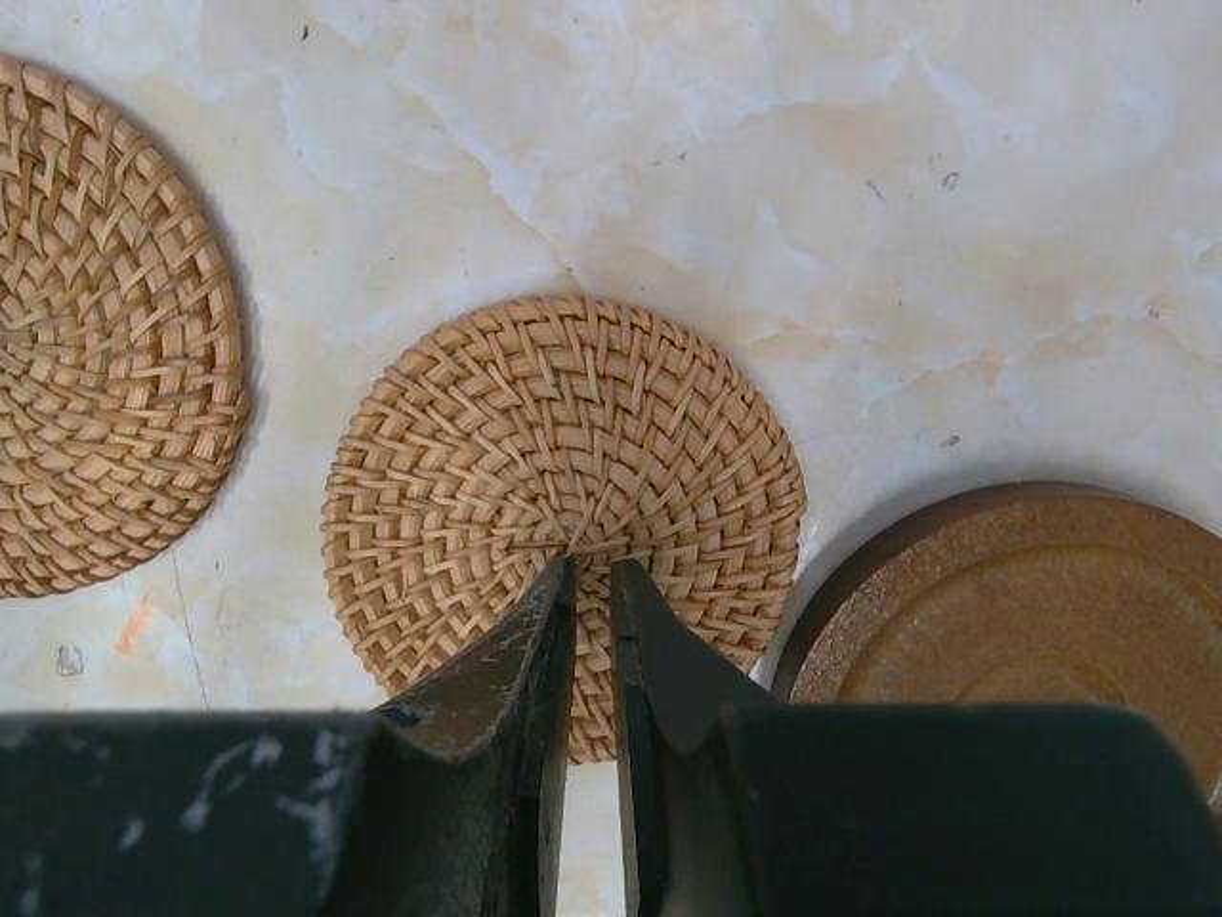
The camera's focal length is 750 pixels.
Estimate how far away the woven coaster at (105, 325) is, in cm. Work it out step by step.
Real span: about 8.8 cm
Edges: (125, 119), (125, 570)
Span in pixels = 570 - 119 = 451 px
Distance from the camera = focal length * real span / span in pixels = 750 * 8.8 / 451 = 14.6 cm
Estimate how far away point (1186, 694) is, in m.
0.15
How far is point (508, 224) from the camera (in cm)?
14.5
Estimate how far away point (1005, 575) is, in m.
0.15
